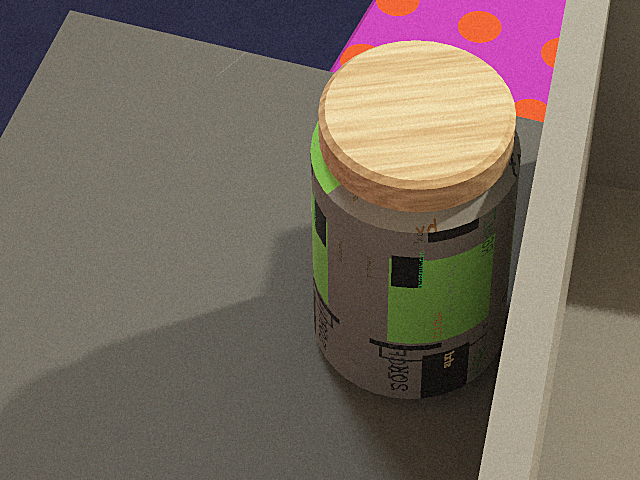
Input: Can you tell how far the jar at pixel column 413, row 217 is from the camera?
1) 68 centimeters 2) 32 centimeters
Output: 1
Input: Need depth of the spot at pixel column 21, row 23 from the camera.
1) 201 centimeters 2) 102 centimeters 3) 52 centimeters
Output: 1
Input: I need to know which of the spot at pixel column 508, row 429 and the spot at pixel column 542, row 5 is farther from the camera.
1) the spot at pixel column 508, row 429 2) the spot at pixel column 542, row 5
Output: 2
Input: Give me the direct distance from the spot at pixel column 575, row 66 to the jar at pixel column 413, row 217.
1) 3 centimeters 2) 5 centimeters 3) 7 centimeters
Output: 3
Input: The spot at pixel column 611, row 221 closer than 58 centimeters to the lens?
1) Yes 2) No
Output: 2
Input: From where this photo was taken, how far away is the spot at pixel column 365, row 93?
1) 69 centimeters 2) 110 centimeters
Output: 1
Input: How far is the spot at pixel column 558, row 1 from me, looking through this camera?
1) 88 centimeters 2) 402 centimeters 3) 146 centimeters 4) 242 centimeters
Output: 1
